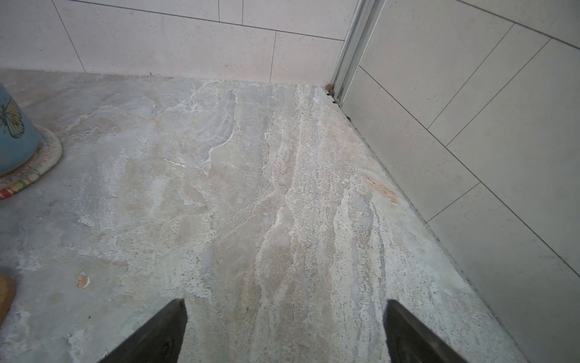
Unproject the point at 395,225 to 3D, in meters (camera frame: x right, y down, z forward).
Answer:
(0.137, 0.033, 0.240)

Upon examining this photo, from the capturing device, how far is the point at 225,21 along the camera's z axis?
0.33 metres

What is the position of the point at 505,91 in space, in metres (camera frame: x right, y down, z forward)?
(0.244, -0.106, 0.221)

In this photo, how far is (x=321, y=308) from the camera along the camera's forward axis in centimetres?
17.1

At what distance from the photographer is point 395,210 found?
254mm

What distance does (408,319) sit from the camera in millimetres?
77

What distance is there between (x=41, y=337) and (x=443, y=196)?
422 mm

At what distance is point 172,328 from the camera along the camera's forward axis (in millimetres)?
82

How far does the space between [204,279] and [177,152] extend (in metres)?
0.15

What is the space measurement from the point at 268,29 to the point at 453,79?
294 millimetres

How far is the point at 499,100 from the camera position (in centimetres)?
22.5

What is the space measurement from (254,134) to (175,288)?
0.20 m

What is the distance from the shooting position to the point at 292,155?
27.9 cm

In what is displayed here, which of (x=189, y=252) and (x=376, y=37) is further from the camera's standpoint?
(x=376, y=37)

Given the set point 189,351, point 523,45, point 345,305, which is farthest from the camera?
point 523,45

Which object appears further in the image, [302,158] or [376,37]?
[376,37]

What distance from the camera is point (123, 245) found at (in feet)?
0.56
